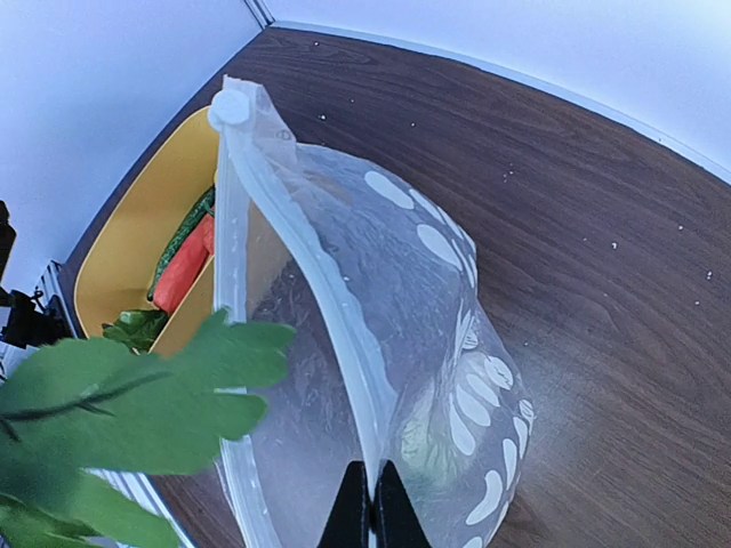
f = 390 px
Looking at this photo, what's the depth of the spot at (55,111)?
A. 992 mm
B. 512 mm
B.
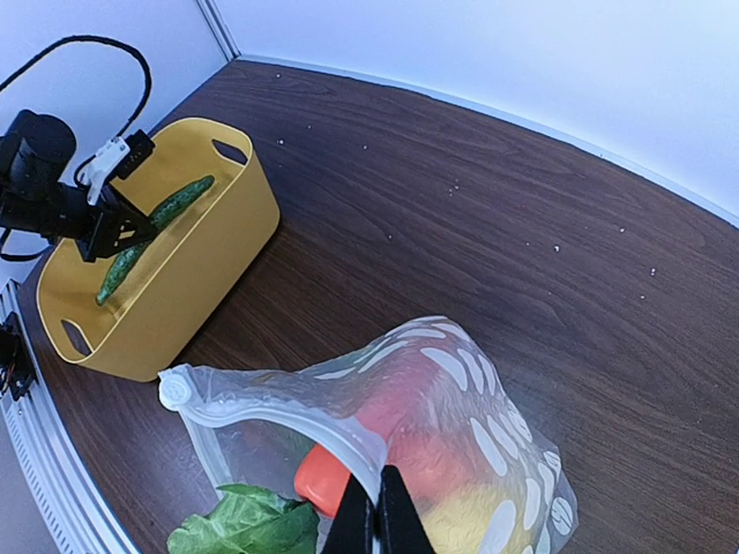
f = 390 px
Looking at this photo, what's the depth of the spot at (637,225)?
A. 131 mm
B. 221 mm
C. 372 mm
C.
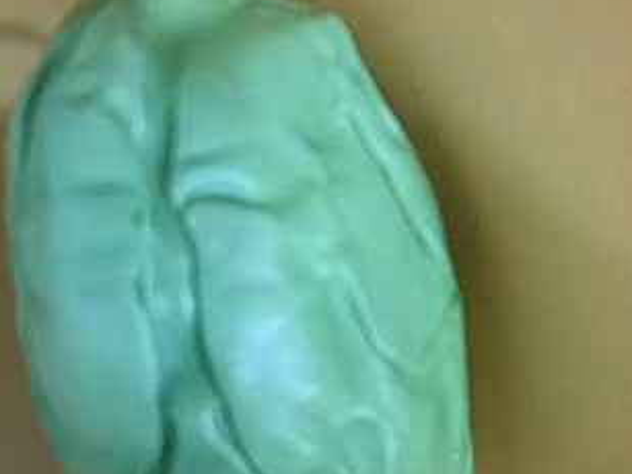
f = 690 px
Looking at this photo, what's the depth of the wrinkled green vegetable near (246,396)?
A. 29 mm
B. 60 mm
B.
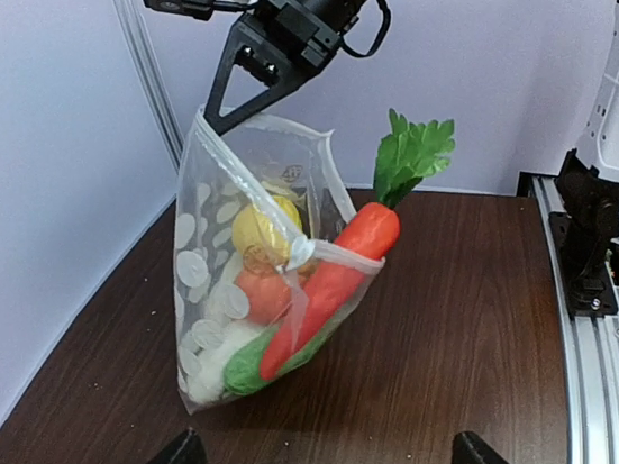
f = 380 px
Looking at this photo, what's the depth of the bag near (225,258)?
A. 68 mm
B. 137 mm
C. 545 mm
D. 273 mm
D.
